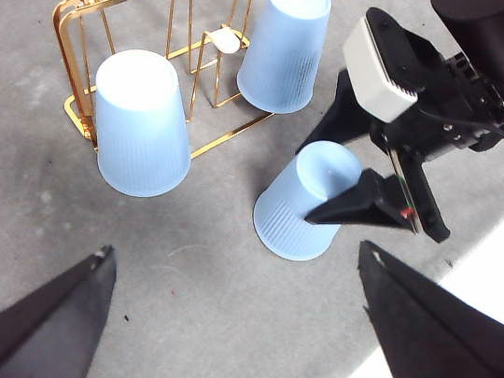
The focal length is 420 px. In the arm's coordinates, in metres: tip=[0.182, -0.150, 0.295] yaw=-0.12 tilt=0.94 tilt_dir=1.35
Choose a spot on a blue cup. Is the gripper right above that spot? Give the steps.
Blue cup: at (280, 65)
Where the gripper would land: (197, 372)
Gap right in the image ≈ 0.061 m
Gap up in the image ≈ 0.245 m
Image right, in the arm's axes = (cos(yaw), sin(yaw)) = (cos(-0.12), sin(-0.12)) = (0.993, -0.120)
Image up, in the arm's axes = (-sin(yaw), cos(yaw)) = (0.120, 0.993)
Move = gap right · image right + gap up · image up = 0.061 · (0.993, -0.120) + 0.245 · (0.120, 0.993) = (0.090, 0.236) m
Target = tip + move = (0.182, -0.150) + (0.090, 0.236) = (0.272, 0.086) m
Length of the move = √(0.090² + 0.236²) = 0.253 m
Lined up (within 0.02 m)? 0.253 ≥ 0.02, so no
